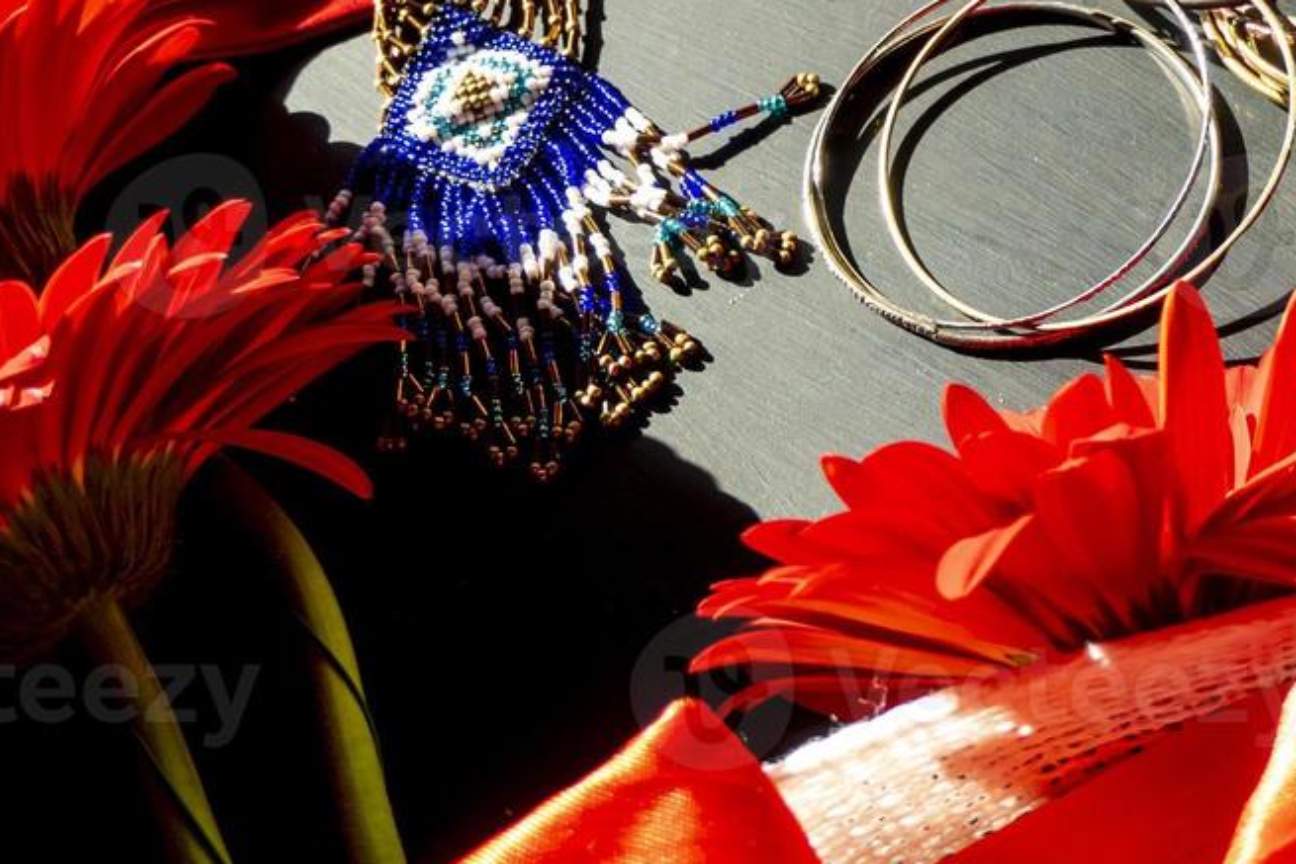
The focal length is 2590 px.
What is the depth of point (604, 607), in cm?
40.0
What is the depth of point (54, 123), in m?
0.355
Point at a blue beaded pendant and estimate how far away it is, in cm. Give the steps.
Pixel: (535, 240)
Edge pixels: (483, 18), (576, 437)
Size in the image = √((576 - 483)² + (437 - 18)²) = 429 px
Real size ≈ 7.3 cm
Depth = focal length × real size / size in the image = 2590 × 7.3 / 429 = 44.1 cm
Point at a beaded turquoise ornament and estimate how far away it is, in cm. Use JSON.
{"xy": [509, 34], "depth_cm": 46.4}
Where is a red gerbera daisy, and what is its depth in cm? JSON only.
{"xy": [1122, 507], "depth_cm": 31.4}
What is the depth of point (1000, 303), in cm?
42.5
